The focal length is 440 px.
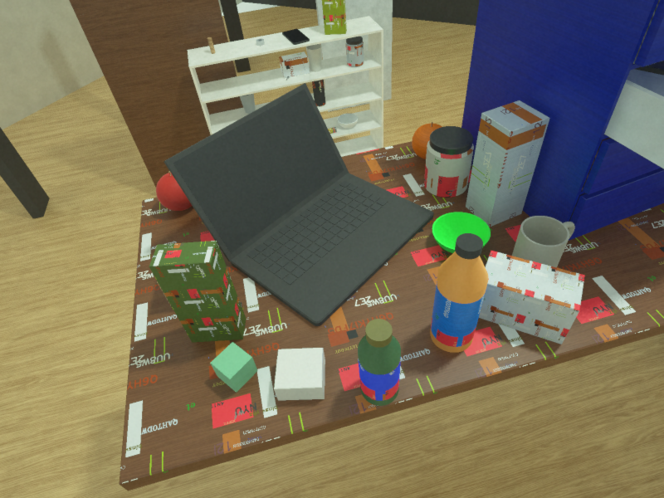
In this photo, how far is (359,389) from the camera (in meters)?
0.592

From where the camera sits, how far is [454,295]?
53.4 cm

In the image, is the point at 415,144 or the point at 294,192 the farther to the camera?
the point at 415,144

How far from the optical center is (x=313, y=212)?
837mm

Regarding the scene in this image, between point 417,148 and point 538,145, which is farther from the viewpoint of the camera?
point 417,148

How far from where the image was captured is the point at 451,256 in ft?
1.745

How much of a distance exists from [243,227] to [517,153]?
1.542 feet

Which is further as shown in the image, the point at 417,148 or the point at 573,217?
the point at 417,148

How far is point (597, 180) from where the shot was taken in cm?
65.2

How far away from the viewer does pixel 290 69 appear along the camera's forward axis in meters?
1.946

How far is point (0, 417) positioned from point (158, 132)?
138.1cm

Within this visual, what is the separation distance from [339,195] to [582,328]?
472 millimetres

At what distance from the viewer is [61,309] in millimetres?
1943

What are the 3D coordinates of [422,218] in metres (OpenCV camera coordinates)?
(0.166, -0.055, 0.800)

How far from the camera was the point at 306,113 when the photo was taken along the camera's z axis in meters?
0.851

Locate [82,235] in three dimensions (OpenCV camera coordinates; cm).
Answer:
(-129.8, -7.1, 228.5)

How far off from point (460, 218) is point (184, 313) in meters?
0.485
